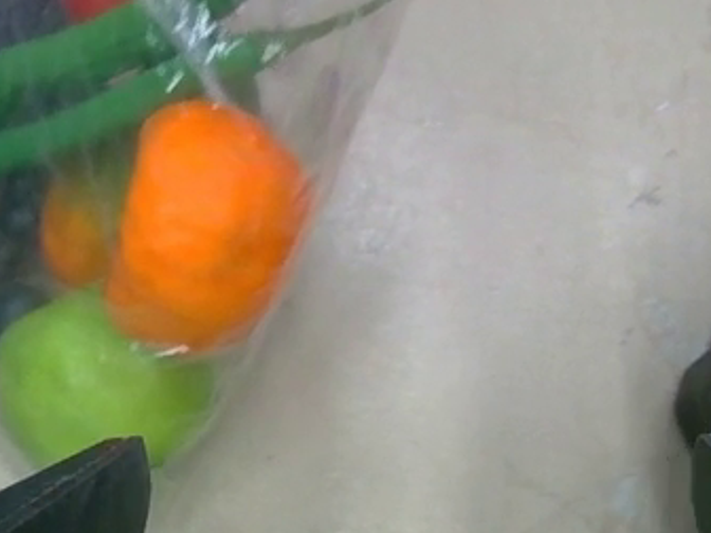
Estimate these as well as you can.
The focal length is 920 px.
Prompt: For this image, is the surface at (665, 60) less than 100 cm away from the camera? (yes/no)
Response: yes

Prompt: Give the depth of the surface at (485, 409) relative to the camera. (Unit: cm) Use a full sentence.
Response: The distance from the camera to the surface at (485, 409) is 39.8 cm.

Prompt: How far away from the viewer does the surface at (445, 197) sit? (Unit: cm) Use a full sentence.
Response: The distance from the camera to the surface at (445, 197) is 43.2 cm.

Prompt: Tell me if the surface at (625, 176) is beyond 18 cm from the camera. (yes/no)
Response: yes

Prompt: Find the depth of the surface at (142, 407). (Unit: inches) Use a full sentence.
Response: In this image, the depth of the surface at (142, 407) is roughly 12.5 in.

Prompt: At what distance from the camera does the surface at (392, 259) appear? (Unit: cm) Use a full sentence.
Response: From the lens, the surface at (392, 259) is about 42.1 cm away.

